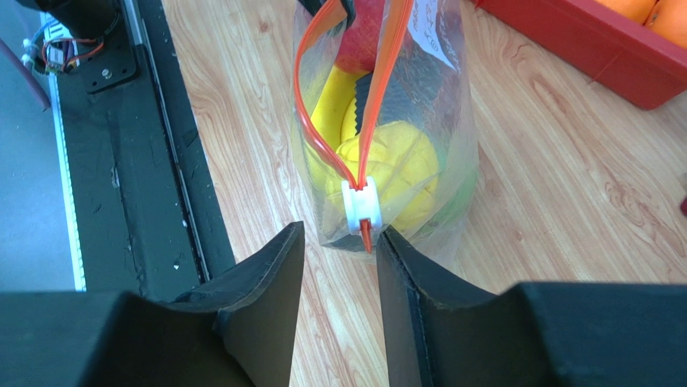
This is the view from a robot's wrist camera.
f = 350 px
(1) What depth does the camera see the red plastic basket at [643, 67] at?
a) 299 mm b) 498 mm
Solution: a)
